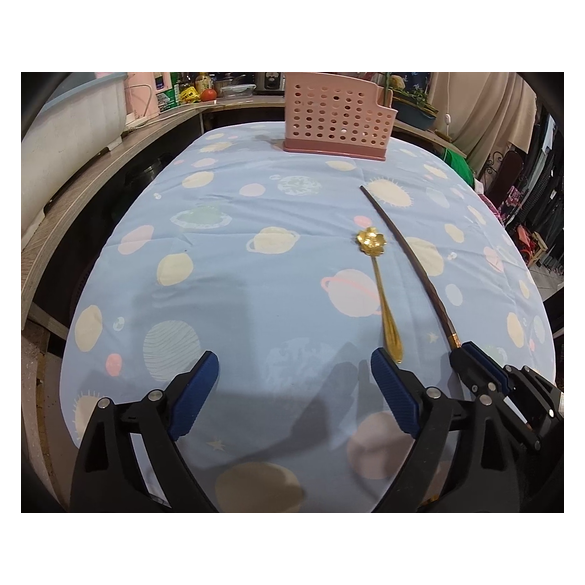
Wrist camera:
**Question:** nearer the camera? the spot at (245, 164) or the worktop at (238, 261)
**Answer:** The worktop at (238, 261)

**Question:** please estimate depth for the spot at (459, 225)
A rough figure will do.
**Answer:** Approx. 21 centimetres

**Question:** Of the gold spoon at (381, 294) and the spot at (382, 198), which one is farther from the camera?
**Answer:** The spot at (382, 198)

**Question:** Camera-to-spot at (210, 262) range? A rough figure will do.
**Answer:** Approx. 16 centimetres

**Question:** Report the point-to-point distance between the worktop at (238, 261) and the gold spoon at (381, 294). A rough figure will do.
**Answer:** Approx. 12 centimetres

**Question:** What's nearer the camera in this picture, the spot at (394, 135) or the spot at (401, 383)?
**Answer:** The spot at (401, 383)

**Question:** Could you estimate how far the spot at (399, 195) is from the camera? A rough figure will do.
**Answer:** Approx. 23 centimetres

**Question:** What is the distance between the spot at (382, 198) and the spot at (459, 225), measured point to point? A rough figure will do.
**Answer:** Approx. 13 centimetres

